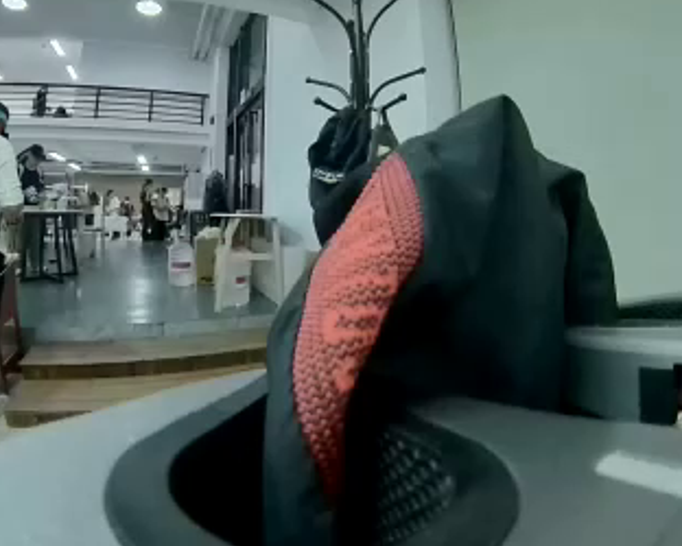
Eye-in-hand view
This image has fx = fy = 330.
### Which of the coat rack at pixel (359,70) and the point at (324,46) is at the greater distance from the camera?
The point at (324,46)

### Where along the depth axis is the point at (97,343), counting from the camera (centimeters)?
About 180.1 centimeters

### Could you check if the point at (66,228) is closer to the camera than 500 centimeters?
Yes

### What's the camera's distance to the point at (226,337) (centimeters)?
About 223.1 centimeters

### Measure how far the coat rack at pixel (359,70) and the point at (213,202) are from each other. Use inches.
About 182.5 inches

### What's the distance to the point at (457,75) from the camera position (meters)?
About 1.440 meters

